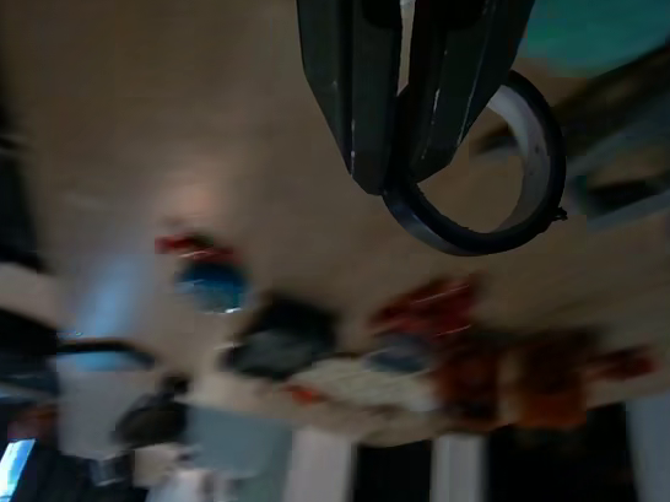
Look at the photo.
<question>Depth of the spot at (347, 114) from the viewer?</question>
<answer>7.6 cm.</answer>
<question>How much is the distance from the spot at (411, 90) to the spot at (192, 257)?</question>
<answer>39.1 cm.</answer>
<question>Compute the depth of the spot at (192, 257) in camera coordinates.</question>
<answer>44.5 cm.</answer>
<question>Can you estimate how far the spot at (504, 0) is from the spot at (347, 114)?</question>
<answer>2.7 cm.</answer>
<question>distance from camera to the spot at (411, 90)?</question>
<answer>8.2 cm.</answer>
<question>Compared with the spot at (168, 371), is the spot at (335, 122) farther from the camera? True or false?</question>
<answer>False.</answer>
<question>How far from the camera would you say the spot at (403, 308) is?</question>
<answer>48.1 cm.</answer>
